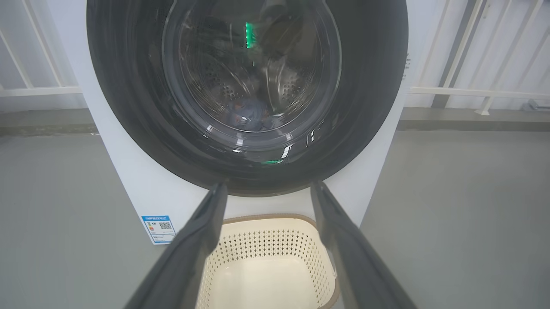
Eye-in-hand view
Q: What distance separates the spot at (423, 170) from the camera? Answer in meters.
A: Around 0.858 m.
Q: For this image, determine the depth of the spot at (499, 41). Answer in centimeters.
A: Around 110.1 cm.
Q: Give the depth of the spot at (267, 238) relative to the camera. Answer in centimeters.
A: Around 49.7 cm.
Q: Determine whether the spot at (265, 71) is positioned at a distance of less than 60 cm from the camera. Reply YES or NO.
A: YES.
